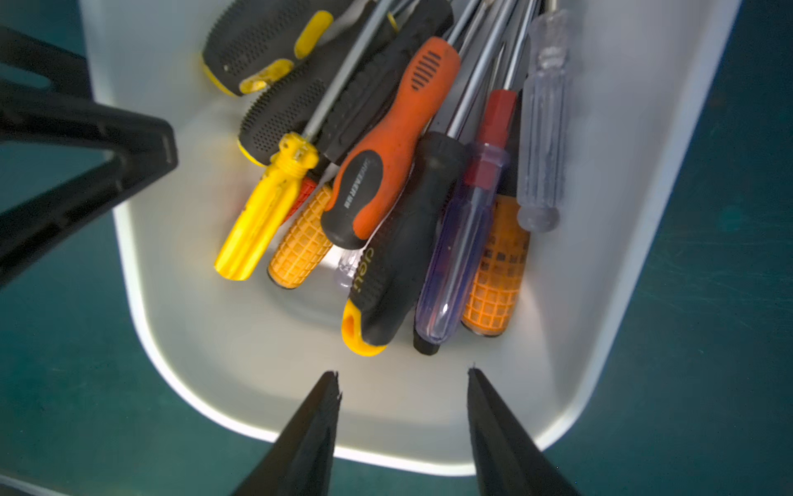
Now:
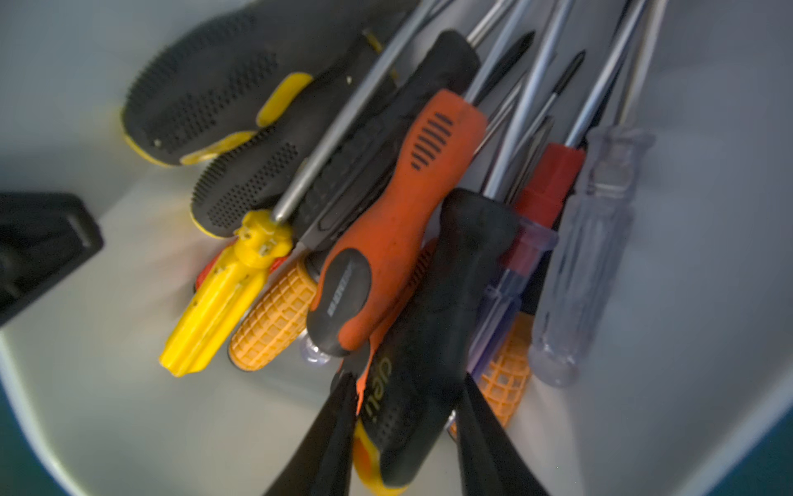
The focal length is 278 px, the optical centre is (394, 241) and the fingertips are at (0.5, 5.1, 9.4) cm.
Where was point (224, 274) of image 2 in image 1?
[267, 180]
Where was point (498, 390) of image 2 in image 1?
[489, 306]
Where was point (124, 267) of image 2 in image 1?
[190, 190]
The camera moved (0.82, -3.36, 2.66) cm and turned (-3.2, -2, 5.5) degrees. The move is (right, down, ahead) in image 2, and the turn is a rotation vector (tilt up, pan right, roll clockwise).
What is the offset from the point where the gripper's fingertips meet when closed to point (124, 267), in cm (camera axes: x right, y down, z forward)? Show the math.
Same point in image 1: (190, 190)
Lens distortion: small, but non-square pixels can throw off triangulation
Depth ≈ 10.1 cm
Right of the camera = (x - centre x) × depth / focal length = (124 - 394) × 10.1 / 278 = -9.8 cm
Down from the camera = (y - centre y) × depth / focal length = (267 - 241) × 10.1 / 278 = 0.9 cm
From the fingertips = (right, down, depth) - fingertips = (-9.8, 0.9, 10.1) - (0.5, 5.1, 9.4) = (-10.3, -4.2, 0.7) cm
Between the fingers? no
